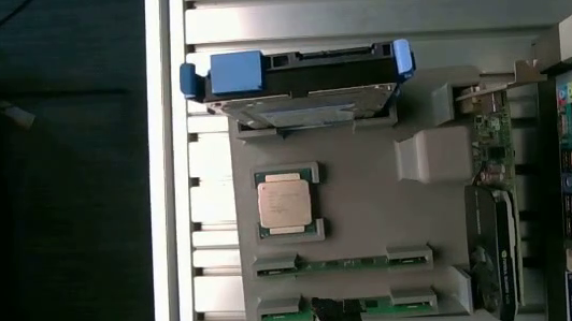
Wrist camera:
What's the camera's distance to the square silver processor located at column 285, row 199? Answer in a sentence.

The depth of the square silver processor located at column 285, row 199 is 0.350 m.

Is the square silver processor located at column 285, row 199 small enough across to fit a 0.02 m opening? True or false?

False.

